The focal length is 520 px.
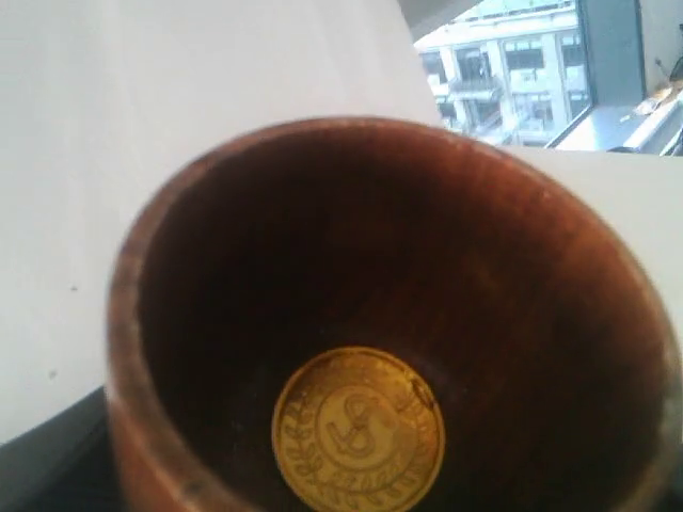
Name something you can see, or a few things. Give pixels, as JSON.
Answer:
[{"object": "wooden cup", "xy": [533, 320]}]

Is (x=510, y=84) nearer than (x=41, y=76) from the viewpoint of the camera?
No

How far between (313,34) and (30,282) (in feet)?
1.394

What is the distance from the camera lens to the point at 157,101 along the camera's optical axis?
0.558 metres

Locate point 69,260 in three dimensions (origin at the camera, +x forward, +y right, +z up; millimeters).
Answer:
(531, -271, -28)

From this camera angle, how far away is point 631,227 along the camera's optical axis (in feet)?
1.803

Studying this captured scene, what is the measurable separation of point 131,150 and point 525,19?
226.1 centimetres

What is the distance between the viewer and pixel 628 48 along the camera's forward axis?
212.5 centimetres

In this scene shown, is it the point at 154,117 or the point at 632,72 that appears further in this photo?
the point at 632,72

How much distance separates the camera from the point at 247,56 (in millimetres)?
611

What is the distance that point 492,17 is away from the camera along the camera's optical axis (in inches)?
95.18

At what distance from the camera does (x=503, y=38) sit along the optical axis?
2411 millimetres

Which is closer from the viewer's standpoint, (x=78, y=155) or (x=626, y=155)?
(x=78, y=155)

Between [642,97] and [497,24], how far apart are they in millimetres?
700

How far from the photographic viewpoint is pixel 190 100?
0.579 m

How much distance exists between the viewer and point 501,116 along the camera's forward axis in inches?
97.71

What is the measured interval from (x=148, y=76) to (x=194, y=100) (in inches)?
2.11

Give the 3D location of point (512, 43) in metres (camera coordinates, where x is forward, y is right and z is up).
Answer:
(2.396, 0.780, 0.857)
